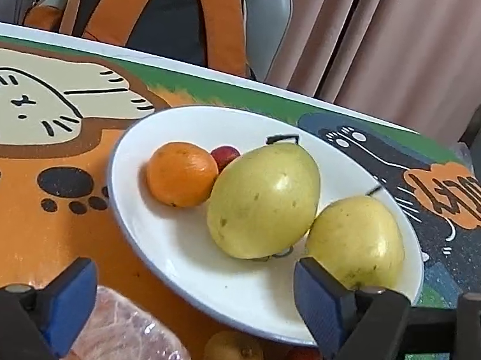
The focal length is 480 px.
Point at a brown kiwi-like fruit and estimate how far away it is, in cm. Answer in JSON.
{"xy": [228, 352], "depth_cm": 20.2}
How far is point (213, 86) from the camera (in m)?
0.483
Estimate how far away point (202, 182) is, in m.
0.278
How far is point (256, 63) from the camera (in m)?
0.790
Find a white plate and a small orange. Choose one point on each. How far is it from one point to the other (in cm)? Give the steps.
White plate: at (250, 297), depth ≈ 25.5 cm
Small orange: at (182, 173), depth ≈ 27.5 cm
Gap in the image plane ≈ 7.8 cm
Depth gap = 27.5 - 25.5 = 2.0 cm
Distance = √(gap in the image plane² + depth gap²) = √(7.8² + 2.0²) = 8.1 cm
